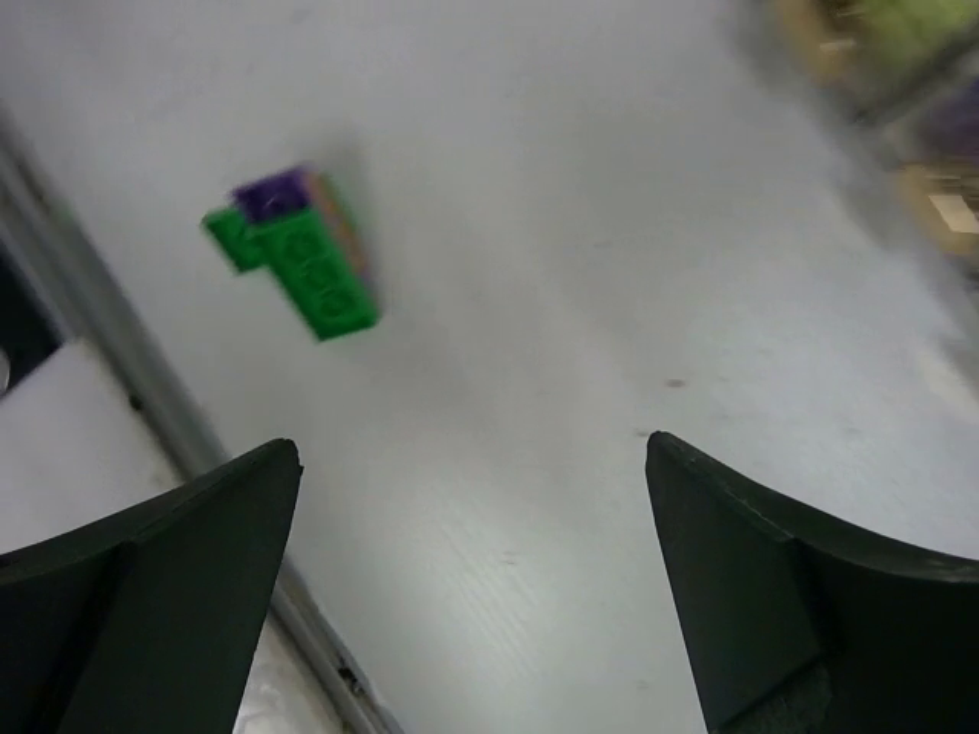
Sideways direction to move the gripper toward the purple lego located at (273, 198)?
left
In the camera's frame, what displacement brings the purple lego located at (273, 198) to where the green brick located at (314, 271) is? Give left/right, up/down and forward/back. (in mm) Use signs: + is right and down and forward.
[13, 28, 16]
